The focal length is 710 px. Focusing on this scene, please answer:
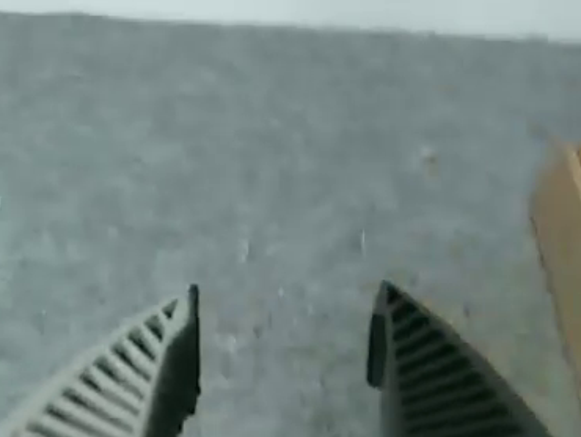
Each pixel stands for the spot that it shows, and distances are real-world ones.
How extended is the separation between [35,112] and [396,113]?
18.4 cm

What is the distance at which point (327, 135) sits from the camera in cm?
35.4

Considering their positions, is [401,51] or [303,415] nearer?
[303,415]

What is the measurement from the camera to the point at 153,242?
0.318m

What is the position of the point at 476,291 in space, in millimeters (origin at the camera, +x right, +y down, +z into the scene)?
(81, 32, 311)

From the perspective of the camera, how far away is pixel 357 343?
0.296 m

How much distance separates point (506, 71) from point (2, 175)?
0.264 m

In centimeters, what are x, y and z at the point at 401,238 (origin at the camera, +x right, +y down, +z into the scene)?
(5.0, 0.9, 32.3)

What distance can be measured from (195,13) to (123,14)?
4.5cm

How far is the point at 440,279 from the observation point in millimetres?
313

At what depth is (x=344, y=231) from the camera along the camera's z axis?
32.4 centimetres

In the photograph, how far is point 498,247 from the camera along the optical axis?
32.2 cm

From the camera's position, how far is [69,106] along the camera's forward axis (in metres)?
0.359

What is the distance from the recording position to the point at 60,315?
29.8 centimetres

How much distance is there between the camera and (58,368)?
28.5 cm

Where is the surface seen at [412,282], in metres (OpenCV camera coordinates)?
(0.053, 0.028, 0.311)

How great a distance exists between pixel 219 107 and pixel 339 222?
9.1 centimetres

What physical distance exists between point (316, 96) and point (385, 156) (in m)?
0.051

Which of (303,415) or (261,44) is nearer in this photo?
(303,415)
